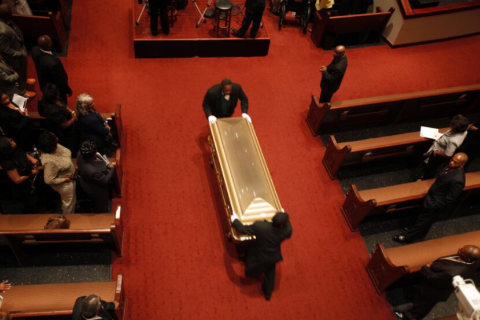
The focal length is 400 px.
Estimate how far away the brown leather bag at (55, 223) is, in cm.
369.3
